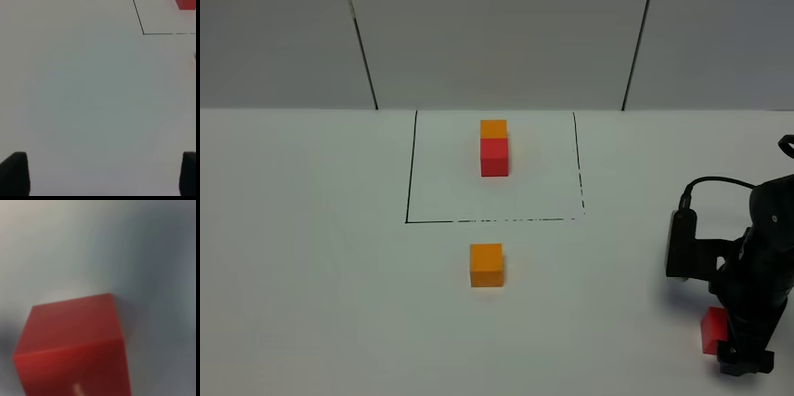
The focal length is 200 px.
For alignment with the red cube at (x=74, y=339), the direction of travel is left.
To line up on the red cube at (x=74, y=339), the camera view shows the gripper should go up.
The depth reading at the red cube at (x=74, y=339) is 9.0 cm.
